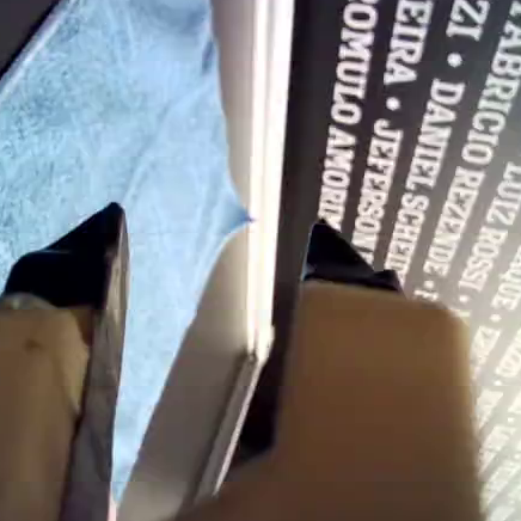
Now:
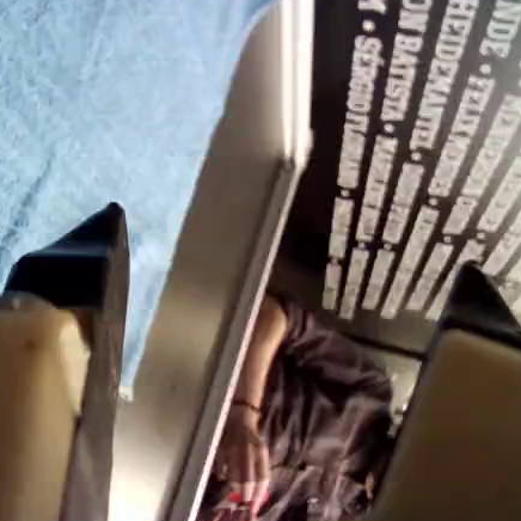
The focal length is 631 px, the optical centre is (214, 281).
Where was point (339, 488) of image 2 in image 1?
out of view
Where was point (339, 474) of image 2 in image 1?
out of view
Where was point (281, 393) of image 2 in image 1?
out of view
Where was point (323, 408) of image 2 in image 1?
out of view
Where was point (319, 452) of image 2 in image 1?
out of view
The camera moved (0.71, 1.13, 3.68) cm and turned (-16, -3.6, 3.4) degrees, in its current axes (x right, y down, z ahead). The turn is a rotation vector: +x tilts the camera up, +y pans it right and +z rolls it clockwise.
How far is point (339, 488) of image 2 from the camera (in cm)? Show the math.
Same point in image 1: out of view, so can't triangulate
Depth by eye ≈ 130.6 cm
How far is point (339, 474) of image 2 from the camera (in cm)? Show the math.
Same point in image 1: out of view, so can't triangulate
Depth by eye ≈ 130.8 cm
